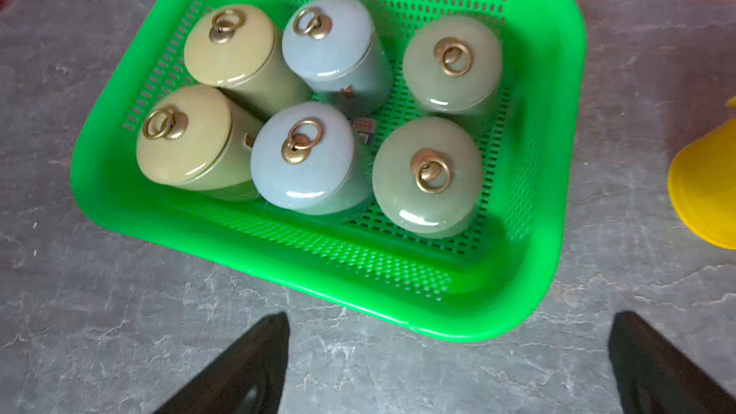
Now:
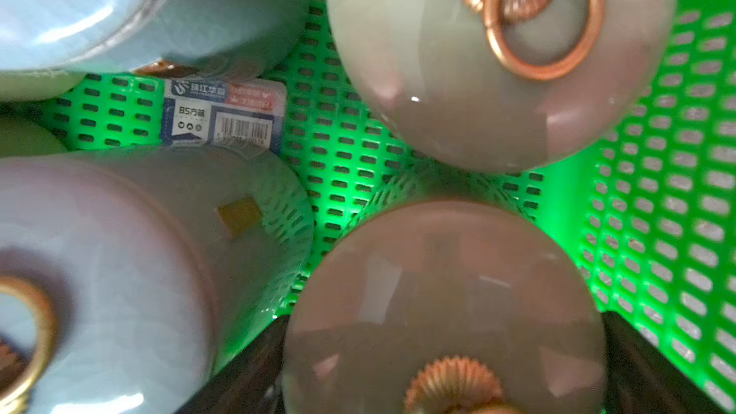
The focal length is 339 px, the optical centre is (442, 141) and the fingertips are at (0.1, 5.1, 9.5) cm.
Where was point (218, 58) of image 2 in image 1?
[359, 95]
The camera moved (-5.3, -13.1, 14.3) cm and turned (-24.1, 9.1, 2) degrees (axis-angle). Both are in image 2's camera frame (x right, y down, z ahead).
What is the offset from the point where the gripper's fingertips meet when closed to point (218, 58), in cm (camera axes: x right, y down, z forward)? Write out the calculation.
Same point in image 1: (359, 95)
Lens distortion: small
With the camera's turn undone = (359, 95) rotated by (24.1, -9.1, -2) degrees = (273, -73)
Parallax in y = -73 - 58 = -131 px
Pixels from centre = -73 - 141 = -214 px
Depth = (focal length * move down - pixels from centre * move ahead) / parallax = (339 * (-13.1) - (-214) * 14.3) / (-131) = (-4440.9 - (-3060.2)) / (-131) = -1380.7 / (-131) = 10.5 cm
Right of the camera ≈ -7.0 cm
Down from the camera ≈ -2.4 cm
Offset = (right, down, depth) - fingertips = (-7.0, -2.4, 10.5) - (0.1, 5.1, 9.5) = (-7.1, -7.5, 1.0) cm
If I closed now, would that point be between the fingertips? no
